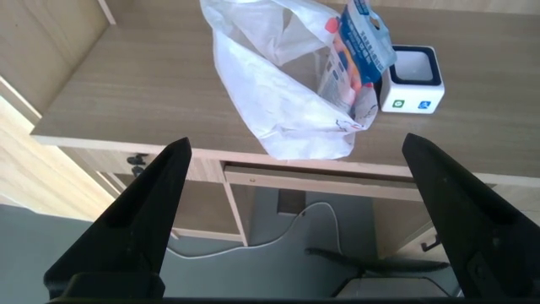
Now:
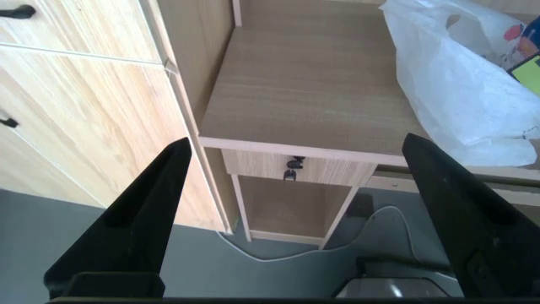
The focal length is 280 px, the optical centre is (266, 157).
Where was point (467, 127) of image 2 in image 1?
[257, 121]
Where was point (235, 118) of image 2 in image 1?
[73, 116]
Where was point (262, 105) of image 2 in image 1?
[105, 103]
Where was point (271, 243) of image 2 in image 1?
[198, 240]
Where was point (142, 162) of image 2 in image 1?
[23, 160]
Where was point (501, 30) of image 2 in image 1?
[320, 23]
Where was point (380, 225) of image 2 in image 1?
[310, 222]
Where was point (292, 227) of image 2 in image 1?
[212, 224]
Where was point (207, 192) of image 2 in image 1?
[102, 189]
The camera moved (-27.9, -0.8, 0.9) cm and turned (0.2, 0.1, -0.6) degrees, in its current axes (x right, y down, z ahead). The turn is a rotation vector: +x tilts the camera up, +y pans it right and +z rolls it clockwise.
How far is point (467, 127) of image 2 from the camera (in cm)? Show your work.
Same point in image 1: (257, 121)
Lens distortion: small
Corrected for the turn = (257, 121) rotated by (-0.2, -0.1, 0.6) degrees = (257, 122)
Disparity in x = 257 - 467 = -210 px
Pixels from centre = 257 - 266 = -9 px
Depth = (focal length · move right - pixels from centre · move ahead) / disparity = (280 · (-27.9) - (-9) · 0.9) / (-210) = (-7812 - (-8.1)) / (-210) = -7803.9 / (-210) = 37.2 cm
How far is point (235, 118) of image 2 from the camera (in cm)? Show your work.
Same point in image 1: (73, 116)
Lens distortion: small
Corrected for the turn = (73, 116) rotated by (-0.2, -0.1, 0.6) degrees = (73, 115)
Disparity in x = 73 - 235 = -162 px
Pixels from centre = 73 - 266 = -193 px
Depth = (focal length · move right - pixels from centre · move ahead) / disparity = (280 · (-27.9) - (-193) · 0.9) / (-162) = (-7812 - (-173.7)) / (-162) = -7638.3 / (-162) = 47.1 cm
